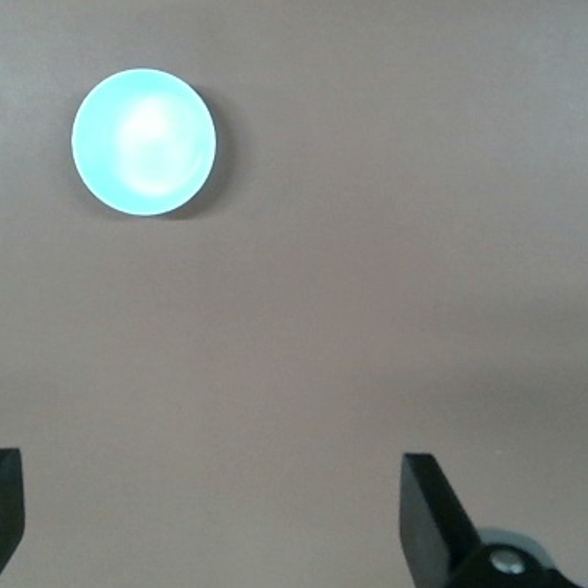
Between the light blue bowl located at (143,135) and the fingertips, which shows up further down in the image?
the fingertips
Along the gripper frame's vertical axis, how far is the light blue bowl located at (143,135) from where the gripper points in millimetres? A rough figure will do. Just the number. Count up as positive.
+98
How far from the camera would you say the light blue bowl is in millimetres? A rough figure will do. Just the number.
562
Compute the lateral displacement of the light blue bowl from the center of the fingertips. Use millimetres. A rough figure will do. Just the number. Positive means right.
-87
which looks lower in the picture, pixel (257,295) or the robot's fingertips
the robot's fingertips
